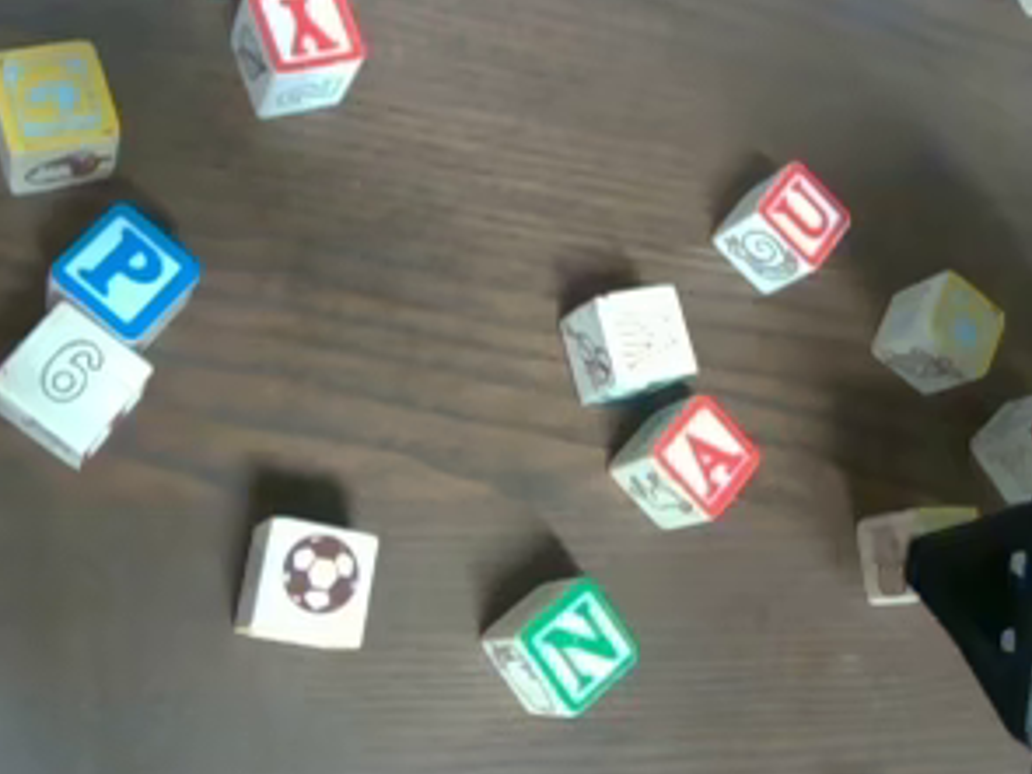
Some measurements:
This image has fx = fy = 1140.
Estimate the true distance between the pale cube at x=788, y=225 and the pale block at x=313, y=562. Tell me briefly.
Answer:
Approximately 8.0 inches.
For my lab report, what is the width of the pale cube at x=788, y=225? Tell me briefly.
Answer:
Around 1.6 inches, I'd say.
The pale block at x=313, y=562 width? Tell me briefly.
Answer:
1.3 inches or so.
